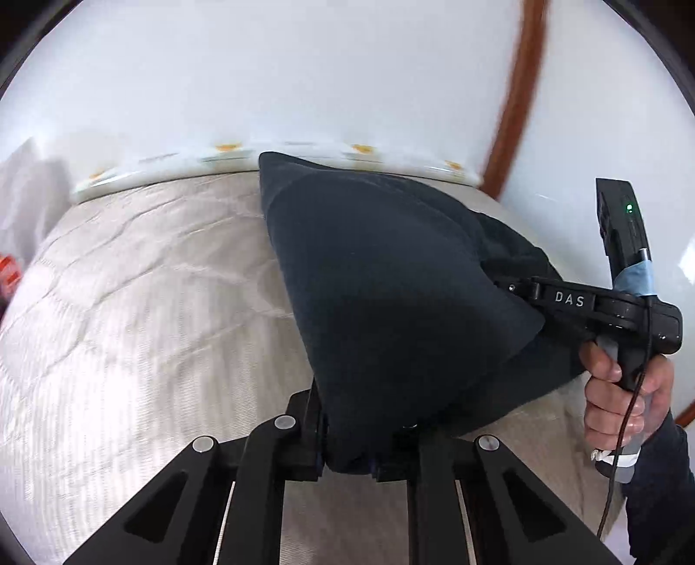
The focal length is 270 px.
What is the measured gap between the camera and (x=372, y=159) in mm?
470

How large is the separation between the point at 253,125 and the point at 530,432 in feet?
1.821

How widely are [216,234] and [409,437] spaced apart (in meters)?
0.261

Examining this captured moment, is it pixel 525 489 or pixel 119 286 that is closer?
pixel 525 489

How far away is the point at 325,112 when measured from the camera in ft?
1.310

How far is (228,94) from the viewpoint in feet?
1.056

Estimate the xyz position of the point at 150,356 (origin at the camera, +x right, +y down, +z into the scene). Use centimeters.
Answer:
(-13.1, 3.8, 14.5)

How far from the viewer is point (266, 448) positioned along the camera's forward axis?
6.5 cm

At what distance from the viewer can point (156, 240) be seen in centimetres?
23.1

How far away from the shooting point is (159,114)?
293 millimetres

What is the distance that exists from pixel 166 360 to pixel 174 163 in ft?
1.197

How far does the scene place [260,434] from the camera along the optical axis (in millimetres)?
70

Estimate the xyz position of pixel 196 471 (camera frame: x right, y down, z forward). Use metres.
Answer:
(-0.040, 0.046, 0.053)

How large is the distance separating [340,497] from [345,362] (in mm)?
80

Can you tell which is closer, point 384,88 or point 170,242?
point 170,242

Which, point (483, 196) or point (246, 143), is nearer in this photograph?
point (246, 143)

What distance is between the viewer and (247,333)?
17.5 centimetres

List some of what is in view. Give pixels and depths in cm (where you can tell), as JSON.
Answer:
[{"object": "dark garment", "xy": [391, 278]}, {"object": "bed", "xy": [130, 304], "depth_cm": 16.9}]
